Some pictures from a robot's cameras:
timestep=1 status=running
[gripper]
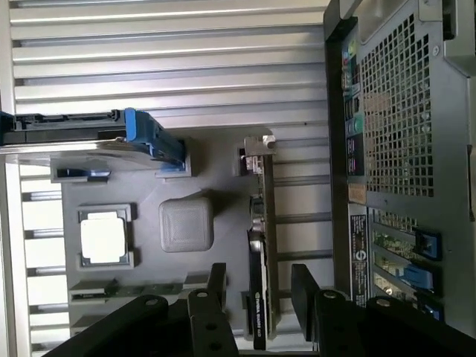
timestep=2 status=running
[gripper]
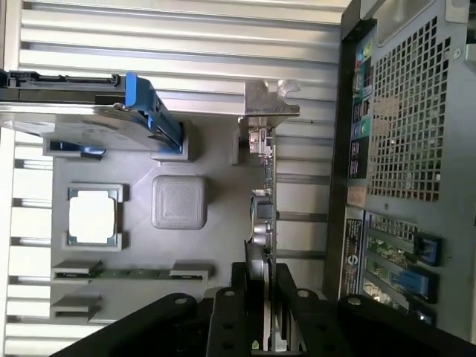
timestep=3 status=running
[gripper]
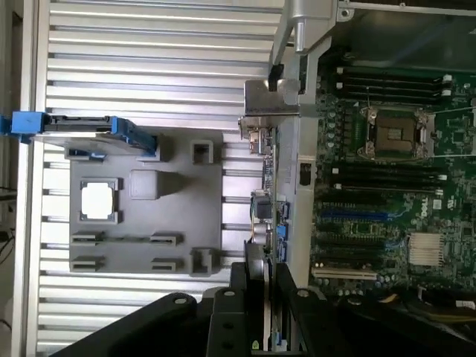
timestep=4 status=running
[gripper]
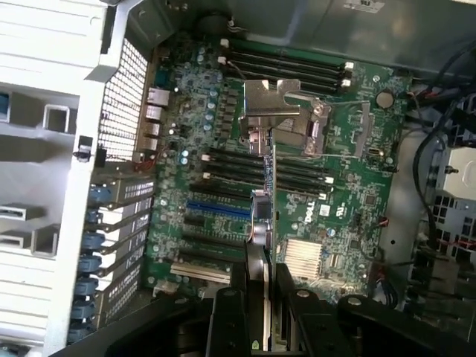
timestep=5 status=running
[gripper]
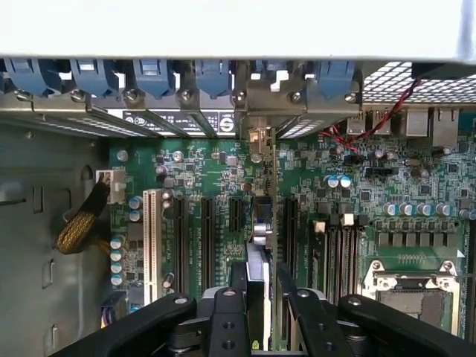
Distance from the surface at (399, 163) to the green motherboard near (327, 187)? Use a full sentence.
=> The vector from the green motherboard near (327, 187) to the surface at (399, 163) has a length of 6 cm.
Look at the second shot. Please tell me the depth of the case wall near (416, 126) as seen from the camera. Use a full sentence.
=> The case wall near (416, 126) has a depth from the camera of 18 cm.
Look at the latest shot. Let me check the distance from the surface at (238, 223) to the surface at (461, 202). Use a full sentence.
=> From the surface at (238, 223) to the surface at (461, 202) it is 17 cm.
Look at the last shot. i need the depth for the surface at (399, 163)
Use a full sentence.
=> The surface at (399, 163) sits 22 cm from the camera.
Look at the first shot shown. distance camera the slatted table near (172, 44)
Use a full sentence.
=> In camera coordinates, the slatted table near (172, 44) has a depth of 31 cm.
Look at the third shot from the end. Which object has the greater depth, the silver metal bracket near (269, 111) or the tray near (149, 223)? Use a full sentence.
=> As for the silver metal bracket near (269, 111) and the tray near (149, 223), the farther away is the tray.
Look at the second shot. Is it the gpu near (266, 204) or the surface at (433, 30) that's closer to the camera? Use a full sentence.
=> Between the surface at (433, 30) and the gpu near (266, 204), the nearer to the camera turns out to be the gpu near (266, 204).
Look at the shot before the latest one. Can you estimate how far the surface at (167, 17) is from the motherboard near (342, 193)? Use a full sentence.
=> The actual distance between the motherboard near (342, 193) and the surface at (167, 17) is close to 27 cm.
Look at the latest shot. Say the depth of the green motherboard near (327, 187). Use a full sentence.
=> The distance between the lens and the green motherboard near (327, 187) is 22 cm.
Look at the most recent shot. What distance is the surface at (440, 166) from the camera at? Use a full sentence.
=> The z-distance from the camera to the surface at (440, 166) is 22 cm.
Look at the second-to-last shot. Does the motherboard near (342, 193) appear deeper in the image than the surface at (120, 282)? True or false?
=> True
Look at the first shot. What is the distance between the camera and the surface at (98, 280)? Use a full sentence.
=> The surface at (98, 280) lies at roughly 30 cm from the camera.
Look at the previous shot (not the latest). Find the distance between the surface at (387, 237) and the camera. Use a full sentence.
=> The camera sees the surface at (387, 237) at a depth of 37 cm.
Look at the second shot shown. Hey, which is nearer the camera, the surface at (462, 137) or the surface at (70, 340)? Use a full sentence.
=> Weighing the surface at (462, 137) against the surface at (70, 340) for camera distance, the nearer is the surface at (462, 137).
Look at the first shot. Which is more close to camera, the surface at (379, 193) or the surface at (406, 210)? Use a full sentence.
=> Of the surface at (379, 193) and the surface at (406, 210), the one in front from the camera's view is the surface at (406, 210).
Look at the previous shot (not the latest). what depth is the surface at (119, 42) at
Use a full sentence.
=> The range from the camera to the surface at (119, 42) is 22 cm.
